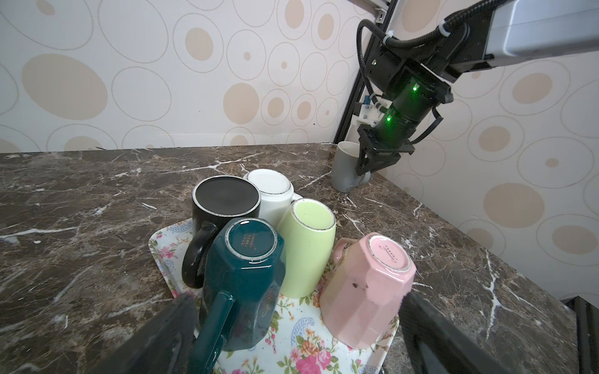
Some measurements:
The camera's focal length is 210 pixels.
**Question:** By how much should the gripper move forward to bring its tips level with the teal mug at x=242, y=275, in centimetres?
**Answer:** 5.8 centimeters

**Question:** How far off is the grey mug at x=345, y=165 from the hand's fingertips, in centimetres?
**Answer:** 42.1 centimeters

**Question:** Relative to where the hand is now, is the teal mug at x=242, y=275 left or right?
**Answer:** left

